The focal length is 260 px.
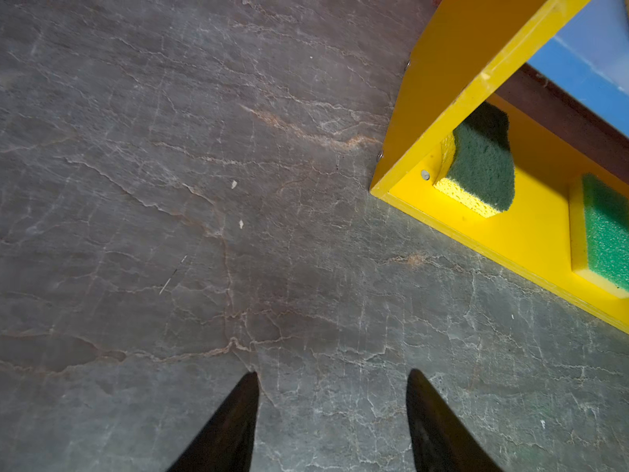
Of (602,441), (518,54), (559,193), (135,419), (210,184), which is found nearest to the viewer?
(518,54)

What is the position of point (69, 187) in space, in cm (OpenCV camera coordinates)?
(-14.7, -2.7, 17.1)

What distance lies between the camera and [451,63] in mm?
163

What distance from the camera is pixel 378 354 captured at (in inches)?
7.47

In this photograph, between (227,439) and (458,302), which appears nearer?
(227,439)

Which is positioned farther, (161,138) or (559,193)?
(559,193)

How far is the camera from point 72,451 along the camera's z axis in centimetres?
13.7

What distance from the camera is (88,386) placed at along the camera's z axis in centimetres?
14.6

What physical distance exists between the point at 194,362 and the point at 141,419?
3.3cm

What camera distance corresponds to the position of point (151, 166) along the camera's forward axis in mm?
187

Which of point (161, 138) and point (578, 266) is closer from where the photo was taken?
point (161, 138)

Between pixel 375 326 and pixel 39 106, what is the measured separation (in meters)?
0.261

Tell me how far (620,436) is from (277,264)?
1.132 ft

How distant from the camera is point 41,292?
15.3cm

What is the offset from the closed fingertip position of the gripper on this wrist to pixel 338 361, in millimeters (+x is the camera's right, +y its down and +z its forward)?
(11, 30, 87)

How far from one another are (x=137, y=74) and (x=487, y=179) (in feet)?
0.960

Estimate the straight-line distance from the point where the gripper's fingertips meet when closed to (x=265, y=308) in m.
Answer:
0.093

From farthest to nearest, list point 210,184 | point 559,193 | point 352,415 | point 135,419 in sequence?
point 559,193 → point 210,184 → point 352,415 → point 135,419

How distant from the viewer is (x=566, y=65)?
104 mm

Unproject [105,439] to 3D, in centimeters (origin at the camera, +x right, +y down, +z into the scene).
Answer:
(-10.4, 9.5, 14.1)

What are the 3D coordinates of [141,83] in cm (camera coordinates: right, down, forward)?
(-12.6, -10.4, 20.3)

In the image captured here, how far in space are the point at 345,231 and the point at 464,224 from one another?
0.115m

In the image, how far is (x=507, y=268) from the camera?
248 mm

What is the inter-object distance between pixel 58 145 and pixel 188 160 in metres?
0.072

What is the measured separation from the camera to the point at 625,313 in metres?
0.260

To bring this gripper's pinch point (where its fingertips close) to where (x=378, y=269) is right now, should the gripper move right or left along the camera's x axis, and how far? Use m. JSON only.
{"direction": "right", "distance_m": 0.046}

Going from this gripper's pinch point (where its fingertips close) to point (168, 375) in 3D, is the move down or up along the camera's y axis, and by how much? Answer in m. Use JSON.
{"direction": "down", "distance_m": 0.023}
